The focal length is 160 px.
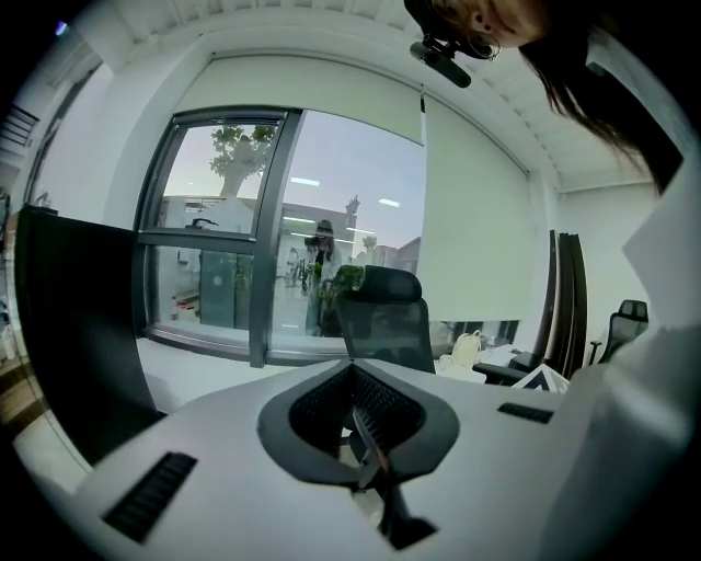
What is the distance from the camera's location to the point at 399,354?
70.1cm

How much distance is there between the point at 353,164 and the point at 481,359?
1.773m

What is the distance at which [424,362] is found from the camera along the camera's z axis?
728 millimetres

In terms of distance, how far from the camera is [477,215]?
1035 millimetres

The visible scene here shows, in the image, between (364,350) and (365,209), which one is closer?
(364,350)

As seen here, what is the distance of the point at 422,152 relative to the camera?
0.905 meters

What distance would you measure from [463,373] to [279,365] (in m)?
1.276

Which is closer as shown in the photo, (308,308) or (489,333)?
(308,308)

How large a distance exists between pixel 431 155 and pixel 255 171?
1124mm

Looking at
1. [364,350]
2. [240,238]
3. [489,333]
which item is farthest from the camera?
[489,333]

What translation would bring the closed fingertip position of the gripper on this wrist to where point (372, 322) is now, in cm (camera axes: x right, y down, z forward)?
(8.8, 14.0, 60.5)

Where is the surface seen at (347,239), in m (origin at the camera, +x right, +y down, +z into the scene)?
(-0.020, -0.226, 0.915)

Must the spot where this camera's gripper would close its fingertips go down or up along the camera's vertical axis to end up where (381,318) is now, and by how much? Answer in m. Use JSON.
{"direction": "down", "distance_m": 0.126}

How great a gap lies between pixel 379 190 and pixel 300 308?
0.837m

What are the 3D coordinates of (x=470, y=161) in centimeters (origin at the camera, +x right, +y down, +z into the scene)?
(97.1, -96.2, 100.1)

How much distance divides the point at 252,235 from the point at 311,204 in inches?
14.07

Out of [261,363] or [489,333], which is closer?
[261,363]

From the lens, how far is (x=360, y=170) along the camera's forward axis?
86.5 centimetres

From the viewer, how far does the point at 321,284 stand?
3.043 ft

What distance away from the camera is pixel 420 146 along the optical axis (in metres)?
0.896

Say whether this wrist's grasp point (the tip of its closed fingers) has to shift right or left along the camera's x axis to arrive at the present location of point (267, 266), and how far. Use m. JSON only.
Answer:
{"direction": "left", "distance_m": 0.432}

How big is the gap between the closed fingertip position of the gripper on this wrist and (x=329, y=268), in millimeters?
831

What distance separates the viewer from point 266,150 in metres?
0.748

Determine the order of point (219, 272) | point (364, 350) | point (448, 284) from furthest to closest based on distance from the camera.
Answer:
point (448, 284)
point (219, 272)
point (364, 350)

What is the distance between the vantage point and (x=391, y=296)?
0.780 meters

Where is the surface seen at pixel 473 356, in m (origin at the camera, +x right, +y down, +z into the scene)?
(0.991, 0.627, 1.085)

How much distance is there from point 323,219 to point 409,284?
0.578m
